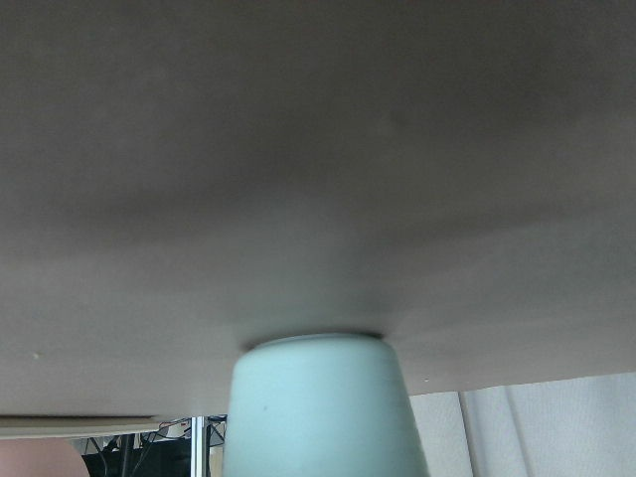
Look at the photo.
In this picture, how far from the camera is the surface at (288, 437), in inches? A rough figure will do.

5

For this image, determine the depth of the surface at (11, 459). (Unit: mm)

413

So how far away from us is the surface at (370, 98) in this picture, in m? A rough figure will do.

0.04

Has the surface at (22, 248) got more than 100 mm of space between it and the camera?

no

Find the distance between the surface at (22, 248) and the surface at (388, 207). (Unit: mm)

52

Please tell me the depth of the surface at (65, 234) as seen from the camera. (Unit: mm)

62

